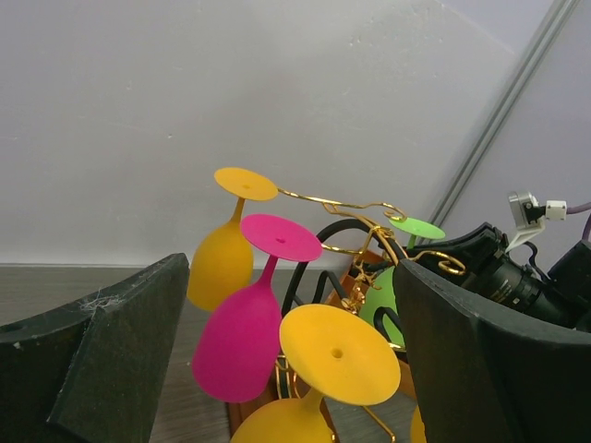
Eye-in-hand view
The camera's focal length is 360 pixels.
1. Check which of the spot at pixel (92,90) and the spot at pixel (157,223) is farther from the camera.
The spot at pixel (157,223)
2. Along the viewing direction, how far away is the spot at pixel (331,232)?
444 millimeters
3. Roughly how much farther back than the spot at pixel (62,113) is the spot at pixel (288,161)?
196 millimeters
